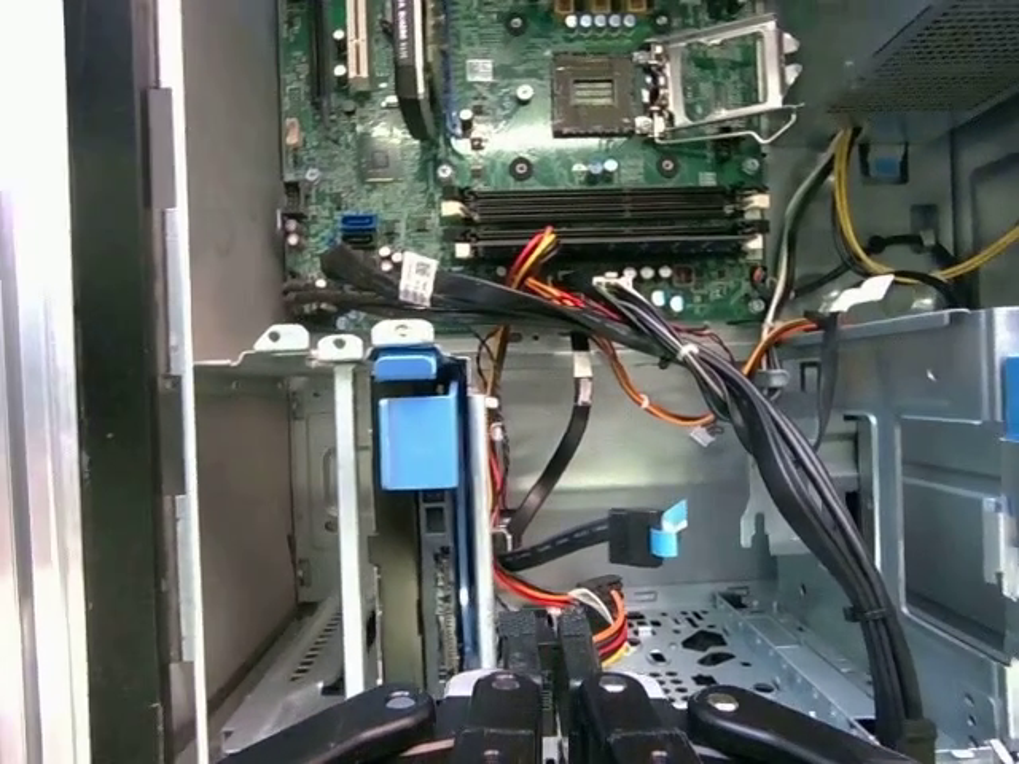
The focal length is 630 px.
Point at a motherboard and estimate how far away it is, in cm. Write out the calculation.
Location: (454, 128)
Edges: (284, 161), (763, 161)
Size in pixels = 763 - 284 = 479 px
Physical size ≈ 24.3 cm
Distance = focal length · physical size / size in pixels = 630 · 24.3 / 479 = 32.0 cm
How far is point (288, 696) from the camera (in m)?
0.209
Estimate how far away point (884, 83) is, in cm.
26.6
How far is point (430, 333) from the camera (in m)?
0.177
